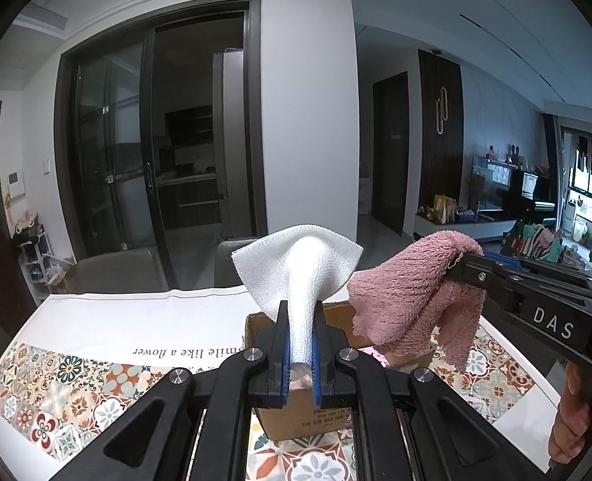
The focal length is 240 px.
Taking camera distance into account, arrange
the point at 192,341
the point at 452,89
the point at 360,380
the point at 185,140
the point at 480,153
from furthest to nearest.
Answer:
the point at 185,140
the point at 480,153
the point at 452,89
the point at 192,341
the point at 360,380

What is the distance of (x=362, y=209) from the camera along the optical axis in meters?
3.698

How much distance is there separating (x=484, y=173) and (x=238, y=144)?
9.596 feet

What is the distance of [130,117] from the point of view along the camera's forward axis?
1.164 meters

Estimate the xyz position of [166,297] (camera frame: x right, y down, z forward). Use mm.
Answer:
(-384, 165, 630)

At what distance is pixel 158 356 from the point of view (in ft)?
1.386

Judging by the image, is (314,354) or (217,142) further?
(217,142)

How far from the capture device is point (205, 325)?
528 millimetres

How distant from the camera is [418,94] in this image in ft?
6.693

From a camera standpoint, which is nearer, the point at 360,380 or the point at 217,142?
the point at 360,380

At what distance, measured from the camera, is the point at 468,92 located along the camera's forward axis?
6.509ft

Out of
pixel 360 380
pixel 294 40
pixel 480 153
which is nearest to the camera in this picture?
pixel 360 380

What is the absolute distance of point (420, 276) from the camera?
14.6 cm

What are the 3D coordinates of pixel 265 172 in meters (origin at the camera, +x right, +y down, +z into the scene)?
(-0.180, -0.394, 1.371)

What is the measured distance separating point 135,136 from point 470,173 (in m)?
3.419

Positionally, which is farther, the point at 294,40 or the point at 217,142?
the point at 217,142

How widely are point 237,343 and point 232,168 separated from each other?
126.0cm

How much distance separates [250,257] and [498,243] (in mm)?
3606

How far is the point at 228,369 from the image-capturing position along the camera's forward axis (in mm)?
69

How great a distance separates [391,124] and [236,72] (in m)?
2.273

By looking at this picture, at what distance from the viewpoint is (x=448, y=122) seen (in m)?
2.094

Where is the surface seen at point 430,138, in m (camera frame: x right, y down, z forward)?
(1.437, -1.105, 2.164)

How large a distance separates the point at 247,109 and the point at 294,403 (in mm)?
1422
